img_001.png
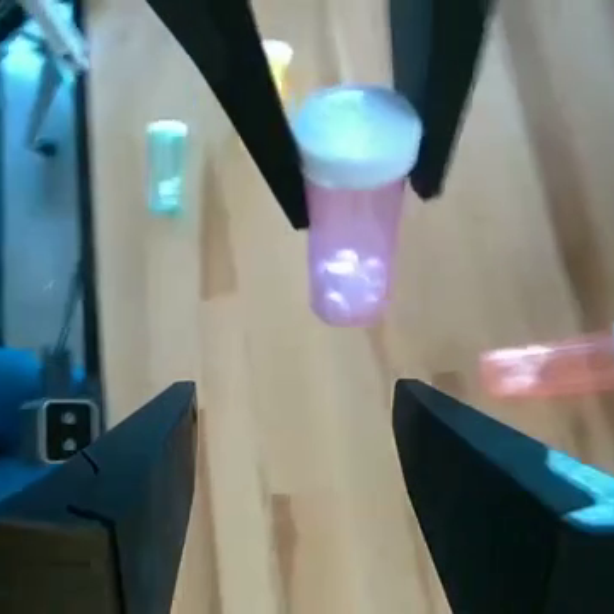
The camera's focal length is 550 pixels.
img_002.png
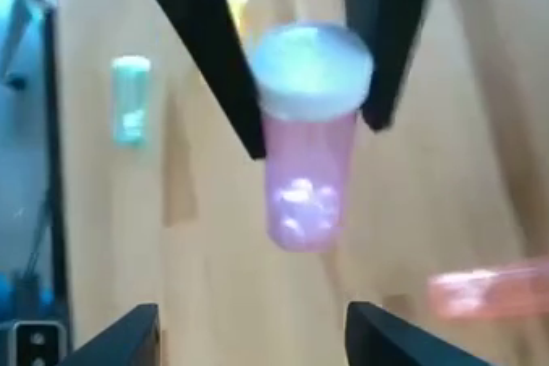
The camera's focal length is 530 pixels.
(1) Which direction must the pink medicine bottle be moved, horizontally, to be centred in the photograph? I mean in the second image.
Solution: left
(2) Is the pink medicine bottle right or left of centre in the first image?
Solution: right
